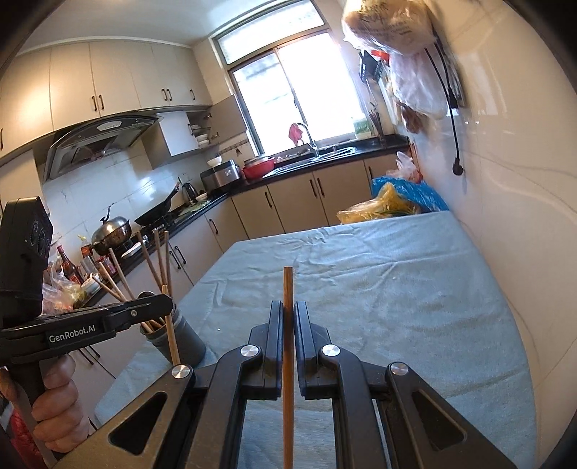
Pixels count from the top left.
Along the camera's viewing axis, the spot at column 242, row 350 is 0.08 metres out.
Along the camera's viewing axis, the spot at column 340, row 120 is 1.75 metres out.
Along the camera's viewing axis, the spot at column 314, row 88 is 1.65 metres out.
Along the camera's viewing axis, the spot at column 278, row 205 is 1.69 metres out.
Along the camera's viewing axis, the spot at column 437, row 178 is 0.77 metres out.
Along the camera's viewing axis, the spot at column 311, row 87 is 1.65 metres out.
